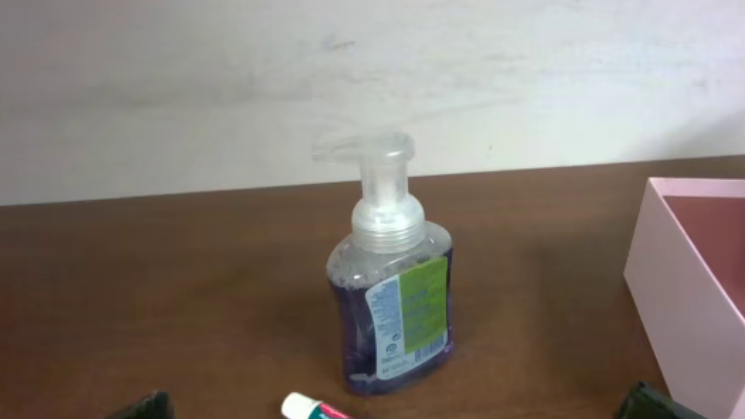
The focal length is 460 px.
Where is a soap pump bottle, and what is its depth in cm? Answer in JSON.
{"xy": [391, 259], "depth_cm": 25.5}
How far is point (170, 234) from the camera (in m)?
0.51
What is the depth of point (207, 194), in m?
0.60
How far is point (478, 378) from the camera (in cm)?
31.6
